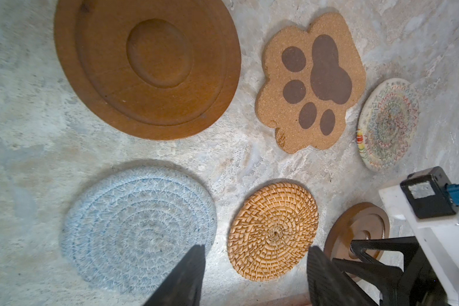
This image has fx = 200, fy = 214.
Question: Say the move that gets the fingers lined up with the back brown disc at (146,40).
(A) right by 0.07 m; down by 0.09 m (B) right by 0.07 m; up by 0.09 m (C) left by 0.07 m; up by 0.09 m (D) left by 0.07 m; down by 0.09 m
Answer: (C) left by 0.07 m; up by 0.09 m

Question: Estimate the distance from the fingertips to the golden rattan coaster at (273,231).
(A) 0.06 m (B) 0.12 m
Answer: (B) 0.12 m

Question: Can you confirm the jaws are lined up with the grey-blue woven round to within 0.05 m?
(A) No (B) Yes
Answer: (A) No

Question: For this image, determine the depth of the back brown disc at (146,40).
(A) 0.13 m (B) 0.22 m
Answer: (A) 0.13 m

Question: With 0.03 m more along my pointing direction, would I still be short of the grey-blue woven round?
(A) No (B) Yes
Answer: (B) Yes

